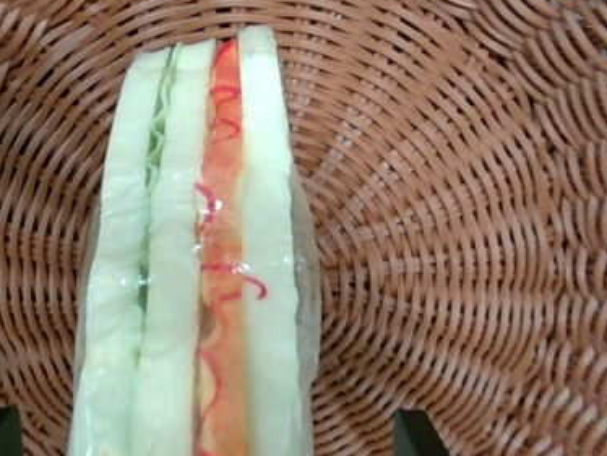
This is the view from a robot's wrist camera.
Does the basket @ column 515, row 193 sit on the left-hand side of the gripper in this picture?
no
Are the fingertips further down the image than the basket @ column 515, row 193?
yes
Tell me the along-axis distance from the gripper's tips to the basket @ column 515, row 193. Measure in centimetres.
6.1 centimetres
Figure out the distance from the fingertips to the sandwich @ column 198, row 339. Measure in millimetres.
36 millimetres
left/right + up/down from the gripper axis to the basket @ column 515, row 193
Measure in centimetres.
10.0 centimetres to the right; 5.1 centimetres up
